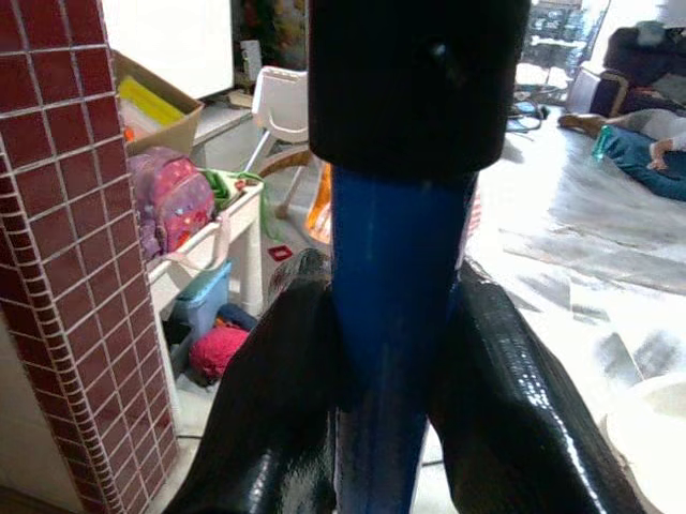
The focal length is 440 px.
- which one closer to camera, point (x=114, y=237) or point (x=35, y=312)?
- Should be point (x=35, y=312).
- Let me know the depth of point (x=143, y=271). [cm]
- 63.2 cm or so.
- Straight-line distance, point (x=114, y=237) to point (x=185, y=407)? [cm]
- Close to 55.3 cm.
